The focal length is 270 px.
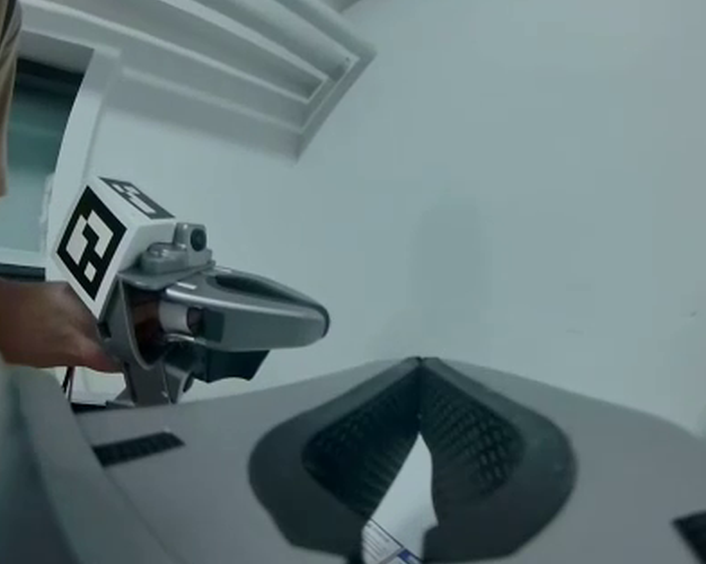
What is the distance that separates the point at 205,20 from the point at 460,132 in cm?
115.3

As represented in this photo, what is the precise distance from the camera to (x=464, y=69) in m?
0.624

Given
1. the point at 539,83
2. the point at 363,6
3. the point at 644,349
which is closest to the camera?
the point at 644,349

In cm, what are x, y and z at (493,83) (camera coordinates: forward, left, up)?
(56.4, -37.9, 56.2)

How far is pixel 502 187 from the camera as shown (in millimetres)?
588

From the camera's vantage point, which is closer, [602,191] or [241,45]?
[602,191]

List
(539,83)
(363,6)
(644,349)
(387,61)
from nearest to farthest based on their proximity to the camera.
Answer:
(644,349), (539,83), (387,61), (363,6)

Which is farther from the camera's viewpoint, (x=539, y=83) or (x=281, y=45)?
(x=281, y=45)

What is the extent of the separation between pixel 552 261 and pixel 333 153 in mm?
962

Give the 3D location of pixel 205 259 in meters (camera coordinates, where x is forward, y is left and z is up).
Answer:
(0.228, 0.125, 0.015)

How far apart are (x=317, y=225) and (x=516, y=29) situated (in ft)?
3.468

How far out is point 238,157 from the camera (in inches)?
45.71

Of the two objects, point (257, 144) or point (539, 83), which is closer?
point (539, 83)

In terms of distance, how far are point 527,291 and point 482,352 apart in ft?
0.672

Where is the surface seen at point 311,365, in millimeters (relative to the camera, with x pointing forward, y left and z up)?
(1251, 188, -371)

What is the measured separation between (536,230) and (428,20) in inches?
35.95

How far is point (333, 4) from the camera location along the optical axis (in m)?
1.081

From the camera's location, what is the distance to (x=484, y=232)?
63.8 cm

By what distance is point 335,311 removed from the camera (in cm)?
110.9

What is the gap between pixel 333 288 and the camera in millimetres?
1112

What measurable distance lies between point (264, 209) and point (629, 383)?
57.67 inches

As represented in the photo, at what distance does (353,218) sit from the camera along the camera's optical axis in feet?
3.327

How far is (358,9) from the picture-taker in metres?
1.009
